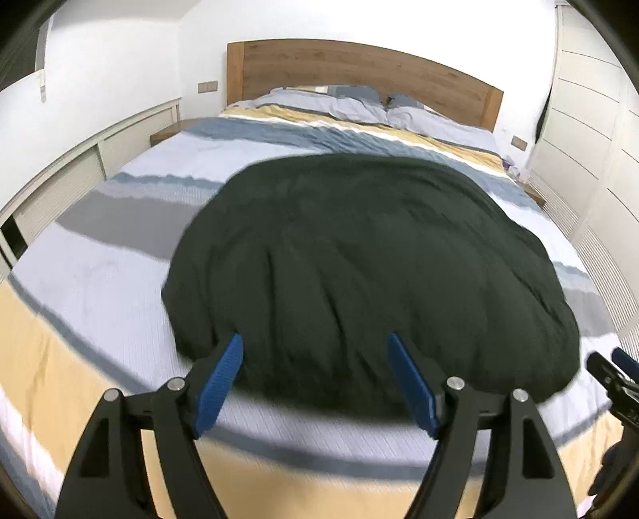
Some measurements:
Seen from the camera, the large dark green garment at (359,272) lies at a depth of one hundred eighty-five millimetres.
As for the point at (294,302) and the wooden headboard at (359,71), the farther away is the wooden headboard at (359,71).
Measured from the camera, the point at (186,239) is two hundred seventeen millimetres away.
Measured from the camera, the point at (490,376) is one hundred fifty-three millimetres away.
